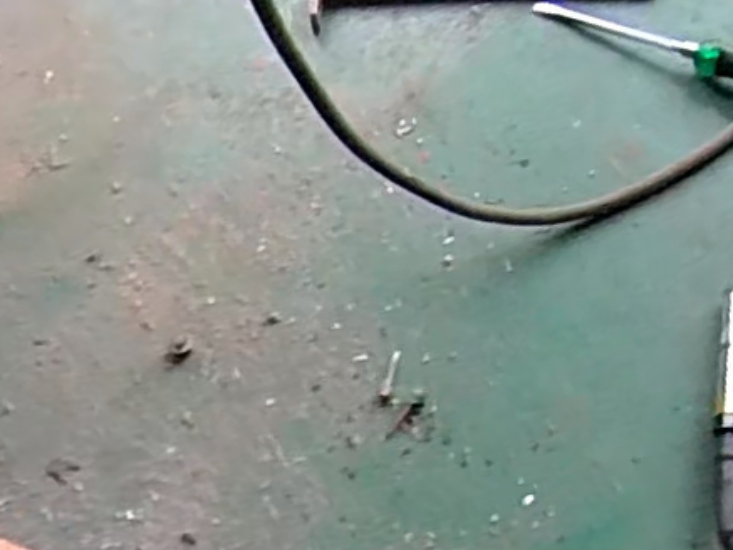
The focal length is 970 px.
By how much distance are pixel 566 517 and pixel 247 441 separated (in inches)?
8.67

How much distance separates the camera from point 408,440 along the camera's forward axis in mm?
654

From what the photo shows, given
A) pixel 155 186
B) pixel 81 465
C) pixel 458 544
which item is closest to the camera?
pixel 458 544

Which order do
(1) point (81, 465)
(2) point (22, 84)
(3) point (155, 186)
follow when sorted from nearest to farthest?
(1) point (81, 465) → (3) point (155, 186) → (2) point (22, 84)

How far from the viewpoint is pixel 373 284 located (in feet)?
2.361

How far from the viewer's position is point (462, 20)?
86.7 centimetres

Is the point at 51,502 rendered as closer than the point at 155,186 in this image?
Yes

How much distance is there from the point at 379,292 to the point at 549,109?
221 millimetres

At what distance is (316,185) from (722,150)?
0.318 metres

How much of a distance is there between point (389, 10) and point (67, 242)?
0.352 meters

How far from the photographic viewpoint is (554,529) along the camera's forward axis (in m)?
0.604

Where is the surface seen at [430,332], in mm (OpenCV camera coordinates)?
(46, 41, 691)

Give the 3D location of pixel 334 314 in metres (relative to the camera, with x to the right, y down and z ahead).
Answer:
(-0.023, 0.029, 0.711)

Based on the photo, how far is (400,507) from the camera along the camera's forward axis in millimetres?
627

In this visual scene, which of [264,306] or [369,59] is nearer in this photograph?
[264,306]

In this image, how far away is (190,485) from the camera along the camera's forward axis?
2.165 ft

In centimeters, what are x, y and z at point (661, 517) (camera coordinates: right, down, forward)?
(18.1, 14.9, 59.0)

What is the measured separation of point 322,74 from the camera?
84.7cm

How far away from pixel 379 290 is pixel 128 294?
19.5 centimetres

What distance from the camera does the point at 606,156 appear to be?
0.764 meters

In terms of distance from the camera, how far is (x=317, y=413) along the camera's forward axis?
675mm

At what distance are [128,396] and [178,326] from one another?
2.48 inches

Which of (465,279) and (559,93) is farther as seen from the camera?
(559,93)
